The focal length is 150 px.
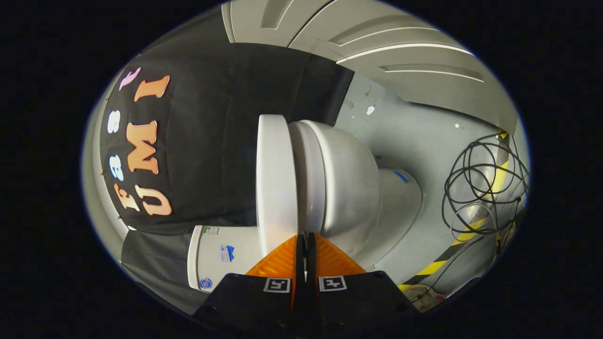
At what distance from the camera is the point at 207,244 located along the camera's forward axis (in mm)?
459

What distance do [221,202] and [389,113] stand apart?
1.416m

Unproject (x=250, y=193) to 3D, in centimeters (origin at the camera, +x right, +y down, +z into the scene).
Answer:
(-47.6, 20.8, 124.6)

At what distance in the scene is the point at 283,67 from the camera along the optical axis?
2.581ft

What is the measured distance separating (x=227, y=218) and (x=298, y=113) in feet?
4.078

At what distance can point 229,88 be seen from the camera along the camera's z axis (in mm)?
737

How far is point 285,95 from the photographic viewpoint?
0.928m

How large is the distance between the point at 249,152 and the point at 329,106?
748 millimetres

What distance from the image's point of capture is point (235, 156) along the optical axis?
1.019 metres

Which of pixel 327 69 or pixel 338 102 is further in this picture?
pixel 338 102

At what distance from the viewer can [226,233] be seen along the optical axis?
55.4cm

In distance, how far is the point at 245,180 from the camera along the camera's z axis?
45.48 inches

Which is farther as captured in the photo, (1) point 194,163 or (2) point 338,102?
(2) point 338,102

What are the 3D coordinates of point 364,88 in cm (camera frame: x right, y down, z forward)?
(39.3, -64.8, 81.2)

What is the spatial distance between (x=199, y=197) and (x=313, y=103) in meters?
1.266

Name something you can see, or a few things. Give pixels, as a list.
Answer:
- bowl (343, 183)

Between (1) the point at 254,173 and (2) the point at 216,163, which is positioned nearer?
(2) the point at 216,163

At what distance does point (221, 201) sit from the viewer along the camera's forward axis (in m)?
1.148
